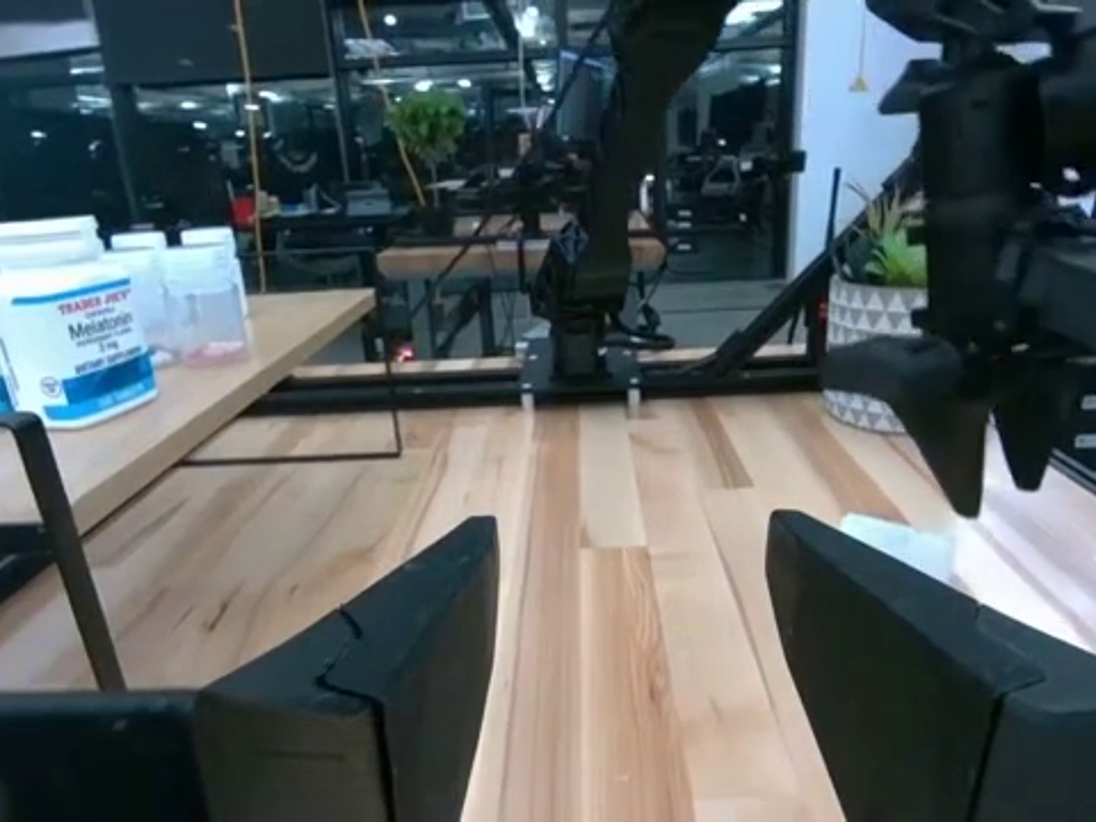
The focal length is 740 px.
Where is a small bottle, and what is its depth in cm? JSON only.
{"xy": [206, 318], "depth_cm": 39.8}
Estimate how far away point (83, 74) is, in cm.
306.5
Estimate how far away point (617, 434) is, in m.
0.673
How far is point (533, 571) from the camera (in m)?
0.461
